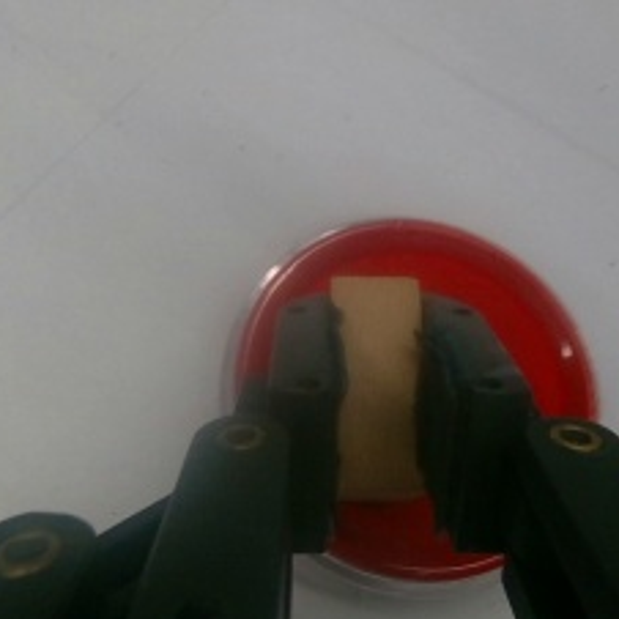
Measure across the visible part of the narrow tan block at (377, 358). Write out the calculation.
Physical size ~ 3.5 cm
Edges: (376, 277), (379, 499)
Apparent size = sqrt((379 - 376)**2 + (499 - 277)**2) = 222 px
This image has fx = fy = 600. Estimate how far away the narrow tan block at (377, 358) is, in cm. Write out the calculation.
Depth = focal length * physical size / apparent size = 600 * 3.5 / 222 = 9.5 cm
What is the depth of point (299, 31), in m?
0.171
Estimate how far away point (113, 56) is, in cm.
16.1
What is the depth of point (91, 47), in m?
0.161
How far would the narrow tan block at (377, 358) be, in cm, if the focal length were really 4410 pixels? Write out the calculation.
Depth = focal length * physical size / apparent size = 4410 * 3.5 / 222 = 69.5 cm
